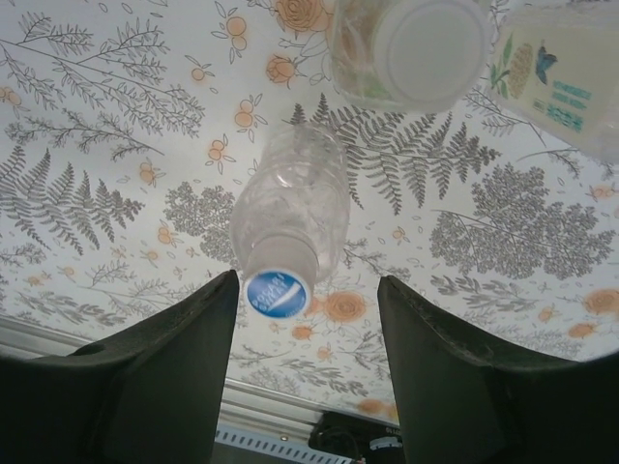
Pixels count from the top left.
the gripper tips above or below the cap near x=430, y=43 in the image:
below
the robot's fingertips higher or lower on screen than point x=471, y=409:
higher
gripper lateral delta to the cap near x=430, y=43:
right by 3.6 cm
